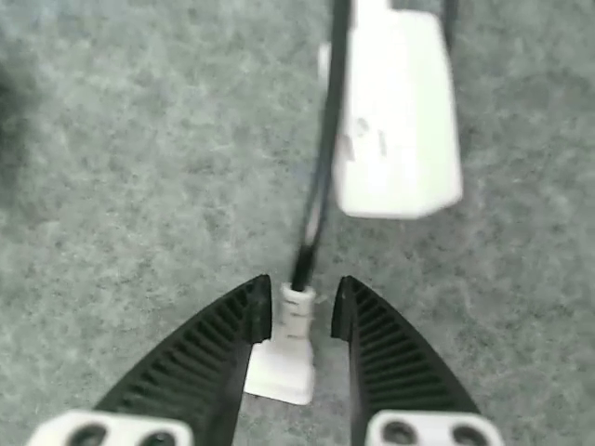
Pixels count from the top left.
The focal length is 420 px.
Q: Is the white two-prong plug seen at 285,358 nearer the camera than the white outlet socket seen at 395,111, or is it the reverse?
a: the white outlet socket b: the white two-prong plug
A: a: the white outlet socket
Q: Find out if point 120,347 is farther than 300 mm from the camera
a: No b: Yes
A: a: No
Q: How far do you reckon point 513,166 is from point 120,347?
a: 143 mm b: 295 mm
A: a: 143 mm
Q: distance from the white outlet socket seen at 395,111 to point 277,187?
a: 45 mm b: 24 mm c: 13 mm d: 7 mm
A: a: 45 mm
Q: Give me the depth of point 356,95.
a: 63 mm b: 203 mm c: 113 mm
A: c: 113 mm
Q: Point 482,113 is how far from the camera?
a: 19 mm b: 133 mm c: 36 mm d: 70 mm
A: b: 133 mm
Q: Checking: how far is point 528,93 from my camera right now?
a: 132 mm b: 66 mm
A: a: 132 mm
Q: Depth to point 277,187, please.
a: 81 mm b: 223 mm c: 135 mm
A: c: 135 mm
